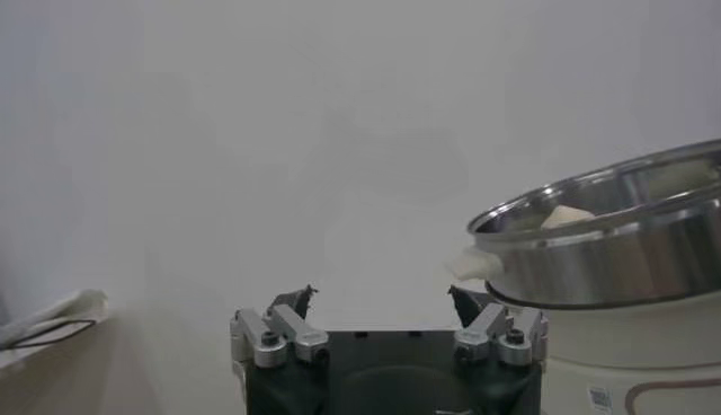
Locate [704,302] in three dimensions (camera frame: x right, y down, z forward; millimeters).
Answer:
(250, 68, 268)

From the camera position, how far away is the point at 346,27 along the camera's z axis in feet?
2.18

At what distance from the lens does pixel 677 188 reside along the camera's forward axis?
0.44m

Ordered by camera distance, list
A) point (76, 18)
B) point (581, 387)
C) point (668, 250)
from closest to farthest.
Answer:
1. point (668, 250)
2. point (581, 387)
3. point (76, 18)

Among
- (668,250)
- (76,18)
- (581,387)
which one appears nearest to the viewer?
(668,250)

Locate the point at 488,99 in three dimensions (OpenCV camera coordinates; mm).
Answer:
(232, -201, 682)

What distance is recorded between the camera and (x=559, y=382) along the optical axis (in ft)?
1.13

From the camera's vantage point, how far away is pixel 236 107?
66.7cm

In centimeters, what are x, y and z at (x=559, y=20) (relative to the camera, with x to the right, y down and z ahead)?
(36.2, -34.5, 67.5)

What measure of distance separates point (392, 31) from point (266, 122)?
0.923 feet

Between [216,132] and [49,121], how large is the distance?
0.30 metres

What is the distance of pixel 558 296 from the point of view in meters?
0.32

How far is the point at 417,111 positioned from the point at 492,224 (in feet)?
0.95

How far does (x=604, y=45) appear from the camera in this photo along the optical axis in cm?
68.0

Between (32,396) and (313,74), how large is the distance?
31.43 inches

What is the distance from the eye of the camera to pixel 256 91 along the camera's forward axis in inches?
26.25

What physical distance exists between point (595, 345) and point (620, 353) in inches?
0.70

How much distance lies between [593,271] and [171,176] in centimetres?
66.2

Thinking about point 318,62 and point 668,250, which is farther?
point 318,62

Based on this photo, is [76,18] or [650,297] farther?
[76,18]

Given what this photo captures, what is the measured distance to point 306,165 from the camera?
0.68 m

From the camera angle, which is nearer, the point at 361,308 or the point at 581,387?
the point at 581,387

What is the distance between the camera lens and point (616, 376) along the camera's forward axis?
1.017 ft
